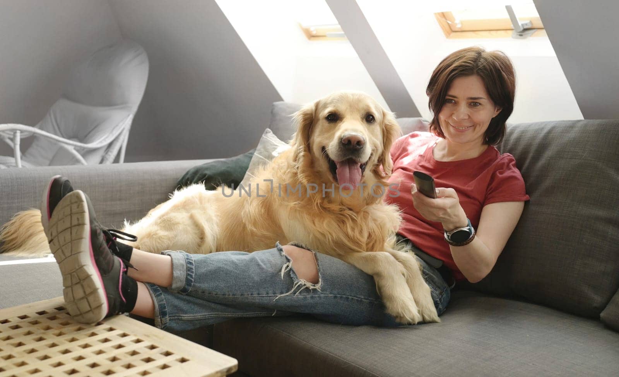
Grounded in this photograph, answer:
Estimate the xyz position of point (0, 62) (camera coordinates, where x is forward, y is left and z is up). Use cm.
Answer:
(418, 236, 97)

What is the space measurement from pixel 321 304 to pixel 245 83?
7.56ft

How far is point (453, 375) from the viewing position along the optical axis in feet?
3.92

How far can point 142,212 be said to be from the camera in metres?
2.54

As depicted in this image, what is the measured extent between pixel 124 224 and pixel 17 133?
1116mm

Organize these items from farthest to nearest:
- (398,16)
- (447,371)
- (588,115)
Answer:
(398,16), (588,115), (447,371)

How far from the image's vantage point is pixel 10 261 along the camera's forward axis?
2.03 m

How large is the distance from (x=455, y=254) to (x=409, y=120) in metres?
0.93

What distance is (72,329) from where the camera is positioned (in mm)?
1192

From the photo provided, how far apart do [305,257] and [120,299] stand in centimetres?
52

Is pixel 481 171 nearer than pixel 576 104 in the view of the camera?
Yes

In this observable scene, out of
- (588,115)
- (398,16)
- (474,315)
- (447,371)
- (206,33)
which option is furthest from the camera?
(206,33)

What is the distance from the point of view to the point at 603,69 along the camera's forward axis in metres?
1.92

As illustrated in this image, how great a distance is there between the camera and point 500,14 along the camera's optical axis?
8.54 feet

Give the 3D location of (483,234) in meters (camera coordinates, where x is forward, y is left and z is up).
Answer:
(1.61, -0.51, -0.14)

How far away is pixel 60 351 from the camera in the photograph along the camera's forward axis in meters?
1.08

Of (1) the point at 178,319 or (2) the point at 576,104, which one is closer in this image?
(1) the point at 178,319

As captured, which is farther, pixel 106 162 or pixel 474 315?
pixel 106 162

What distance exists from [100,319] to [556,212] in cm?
131

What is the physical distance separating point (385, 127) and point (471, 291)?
0.63 metres

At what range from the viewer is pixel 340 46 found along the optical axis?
3.25 meters

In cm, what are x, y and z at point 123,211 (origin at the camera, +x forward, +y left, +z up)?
(249, 85, -10)

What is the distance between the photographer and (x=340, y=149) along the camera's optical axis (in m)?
1.62
